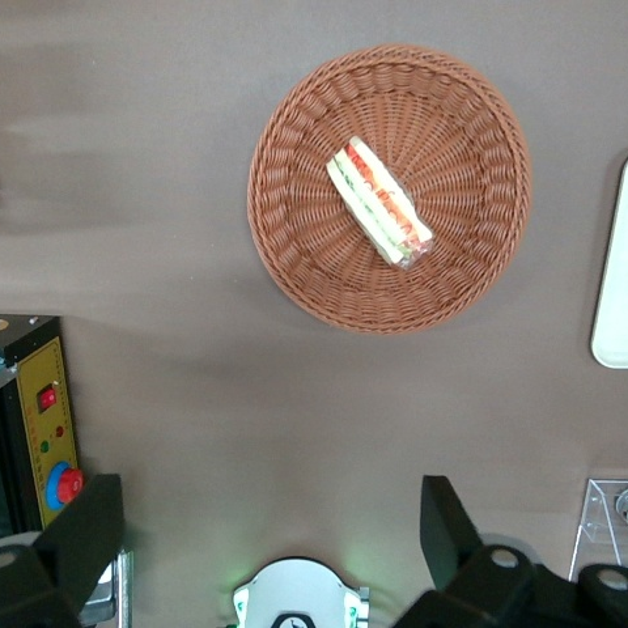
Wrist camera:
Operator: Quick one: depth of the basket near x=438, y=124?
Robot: approx. 21.5 inches
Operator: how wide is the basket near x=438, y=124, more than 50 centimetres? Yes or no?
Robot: no
